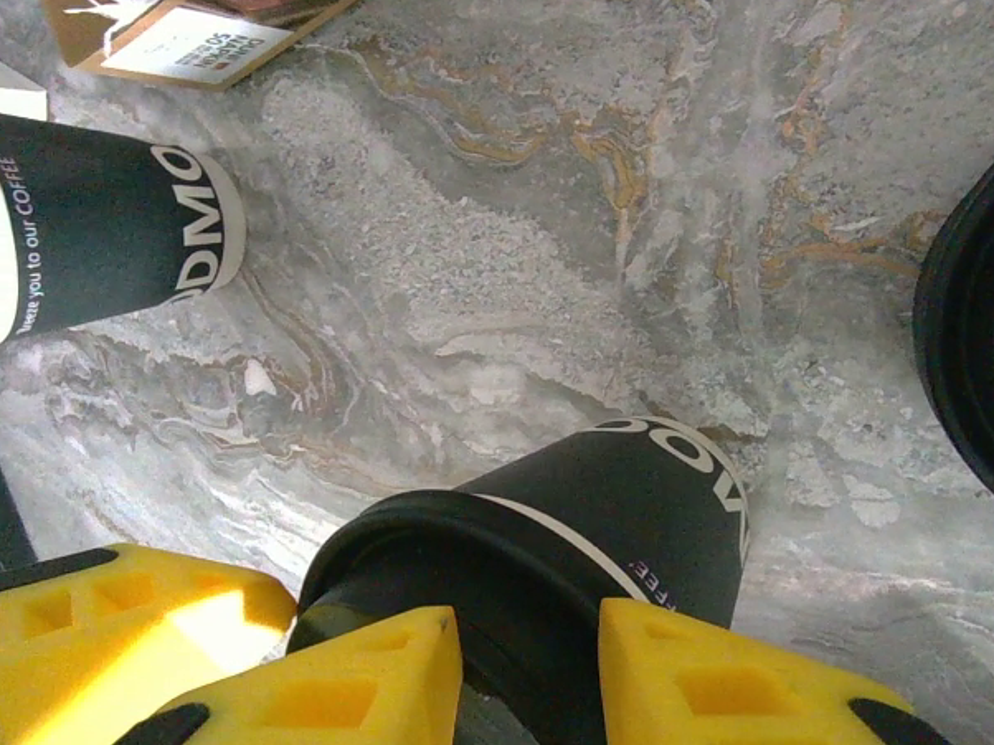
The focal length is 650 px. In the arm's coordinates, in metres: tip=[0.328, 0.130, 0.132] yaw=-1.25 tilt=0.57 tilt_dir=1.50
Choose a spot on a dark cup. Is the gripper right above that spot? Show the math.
Dark cup: at (636, 502)
Spot straight below the gripper: (560, 601)
Error right in the picture ≈ -0.002 m
Error up in the picture ≈ 0.002 m
Picture right, in the arm's axes = (cos(yaw), sin(yaw)) = (cos(-1.25), sin(-1.25)) = (0.315, -0.949)
Picture up, in the arm's axes = (-sin(yaw), cos(yaw)) = (0.949, 0.315)
Move = error right × picture right + error up × picture up = -0.002 × (0.315, -0.949) + 0.002 × (0.949, 0.315) = (0.001, 0.003) m
Goal = tip + move = (0.328, 0.130) + (0.001, 0.003) = (0.329, 0.133) m
Length of the move = √(0.001² + 0.003²) = 0.003 m
Lined up (within 0.02 m)? 0.003 < 0.02, so yes
